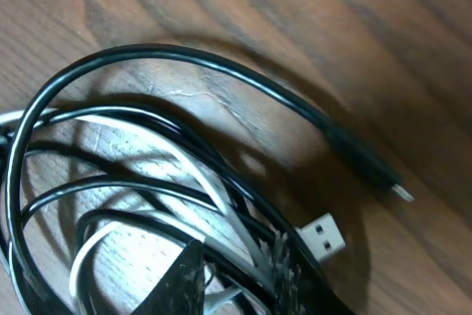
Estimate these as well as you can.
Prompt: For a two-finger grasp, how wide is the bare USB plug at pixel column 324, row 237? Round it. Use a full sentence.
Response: Measured across, the bare USB plug at pixel column 324, row 237 comes to 1 cm.

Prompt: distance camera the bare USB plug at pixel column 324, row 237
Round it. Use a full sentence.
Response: The camera's distance to the bare USB plug at pixel column 324, row 237 comes out to 10 cm.

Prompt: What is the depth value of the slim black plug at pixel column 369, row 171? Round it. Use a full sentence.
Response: From the lens, the slim black plug at pixel column 369, row 171 is about 10 cm away.

